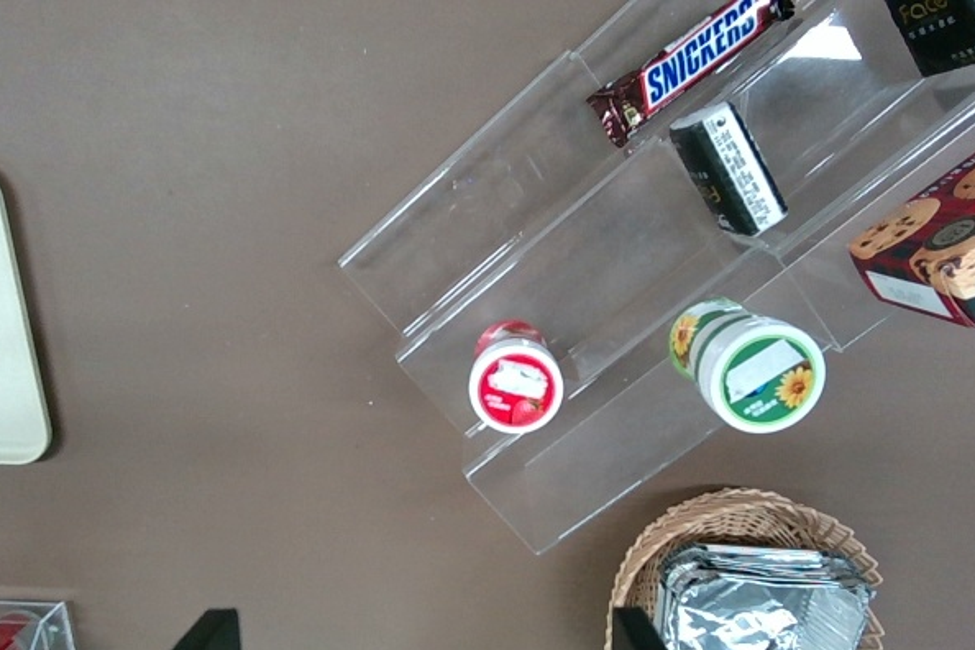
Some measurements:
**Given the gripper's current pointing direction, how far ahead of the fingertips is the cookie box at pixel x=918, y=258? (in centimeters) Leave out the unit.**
16.1

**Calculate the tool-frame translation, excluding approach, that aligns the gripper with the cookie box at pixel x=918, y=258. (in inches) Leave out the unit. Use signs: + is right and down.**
[+8.8, -3.9]

